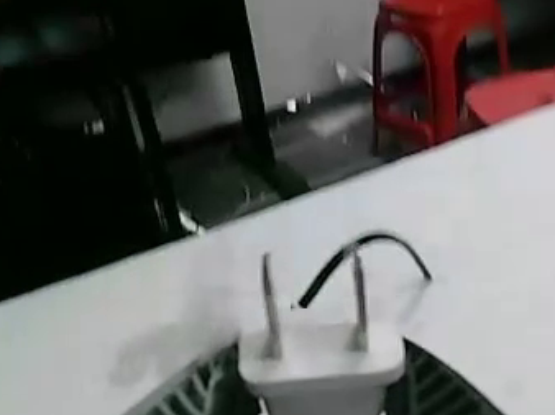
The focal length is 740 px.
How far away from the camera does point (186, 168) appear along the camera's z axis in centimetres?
211.6

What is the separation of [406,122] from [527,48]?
2.072ft

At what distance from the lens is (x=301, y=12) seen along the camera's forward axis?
92.29 inches

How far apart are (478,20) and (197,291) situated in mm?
1542

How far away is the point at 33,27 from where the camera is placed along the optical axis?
4.707 ft

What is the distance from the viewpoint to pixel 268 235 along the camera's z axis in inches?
18.08

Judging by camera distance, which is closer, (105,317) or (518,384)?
(518,384)

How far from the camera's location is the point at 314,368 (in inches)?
4.32

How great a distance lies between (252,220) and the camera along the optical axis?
478mm

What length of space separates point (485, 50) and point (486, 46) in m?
0.012

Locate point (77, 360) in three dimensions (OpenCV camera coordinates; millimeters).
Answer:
(-103, 79, 390)

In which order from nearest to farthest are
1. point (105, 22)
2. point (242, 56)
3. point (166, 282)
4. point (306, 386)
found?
point (306, 386)
point (166, 282)
point (105, 22)
point (242, 56)

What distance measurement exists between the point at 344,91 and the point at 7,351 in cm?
209.0

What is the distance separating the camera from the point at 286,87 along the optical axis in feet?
7.950

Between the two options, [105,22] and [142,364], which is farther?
[105,22]

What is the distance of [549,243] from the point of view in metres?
0.399

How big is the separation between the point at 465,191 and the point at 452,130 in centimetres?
142.8

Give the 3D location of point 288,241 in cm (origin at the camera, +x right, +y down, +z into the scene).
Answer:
(0.7, 2.1, 44.8)

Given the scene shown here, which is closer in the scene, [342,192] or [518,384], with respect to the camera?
[518,384]

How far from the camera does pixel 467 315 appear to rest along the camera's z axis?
363 millimetres

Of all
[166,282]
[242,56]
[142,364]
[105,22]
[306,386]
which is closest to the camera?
[306,386]

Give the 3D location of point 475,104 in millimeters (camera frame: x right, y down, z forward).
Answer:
(359, -188, 1330)

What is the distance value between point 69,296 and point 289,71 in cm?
203.3
